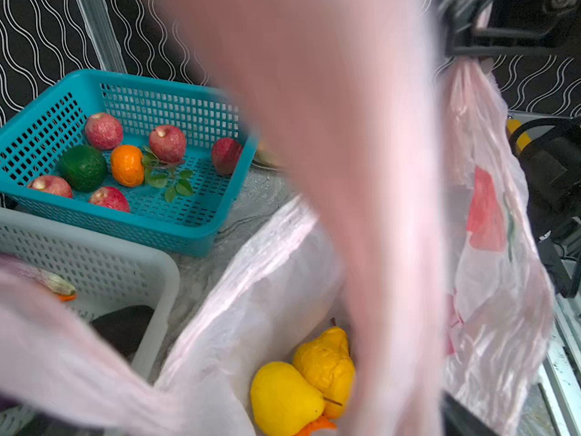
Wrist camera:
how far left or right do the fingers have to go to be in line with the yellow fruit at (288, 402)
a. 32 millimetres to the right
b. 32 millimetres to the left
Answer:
a
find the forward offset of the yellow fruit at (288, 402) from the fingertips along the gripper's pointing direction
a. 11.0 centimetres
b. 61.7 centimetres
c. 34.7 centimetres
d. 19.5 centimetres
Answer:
a
